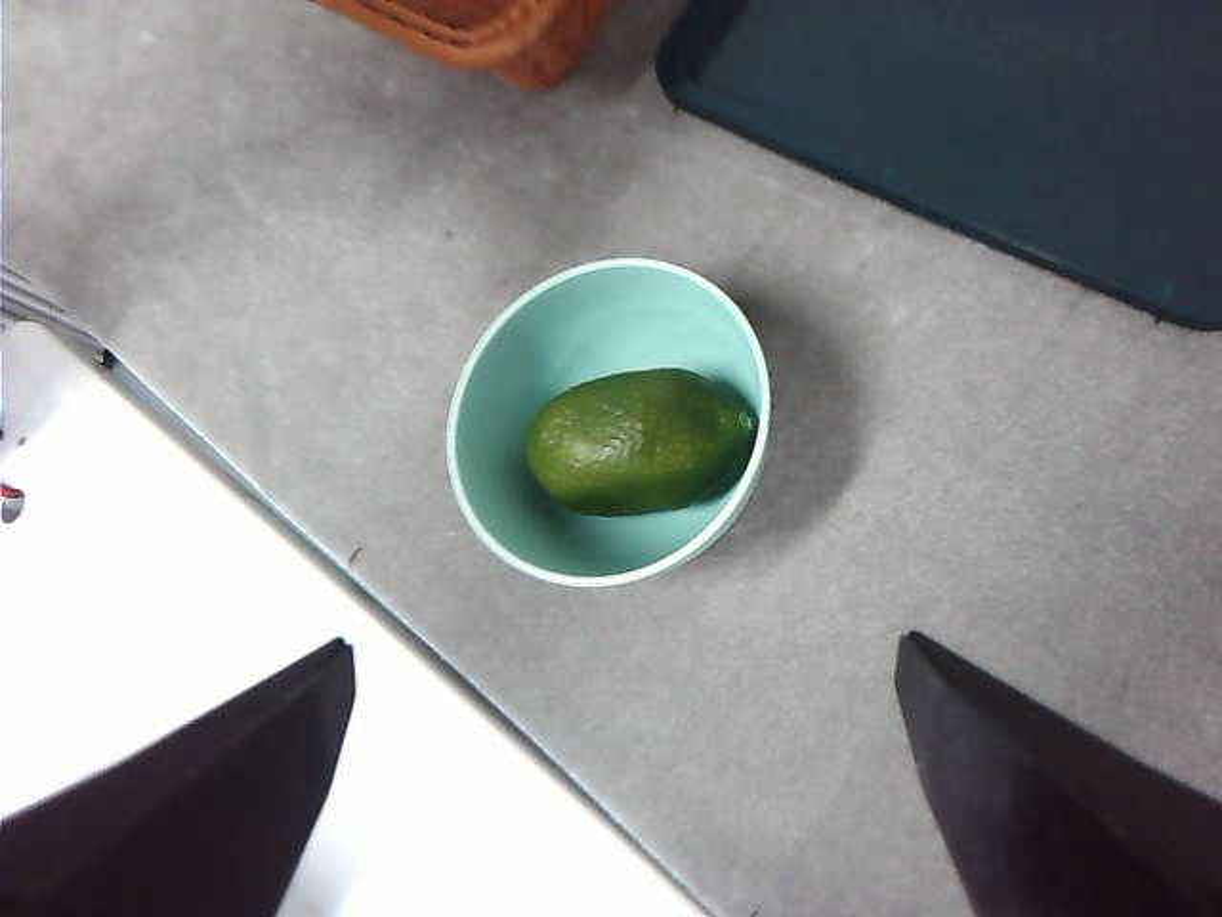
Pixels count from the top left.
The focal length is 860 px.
Measure the straight-line distance from the counter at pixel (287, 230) to the avocado at pixel (636, 442). About 26.7 cm
Looking at the picture, what's the actual width of the avocado? About 5.2 cm
How long is it, the avocado? About 8.4 cm
Which one is less deep in the scene, the avocado or the counter? The avocado
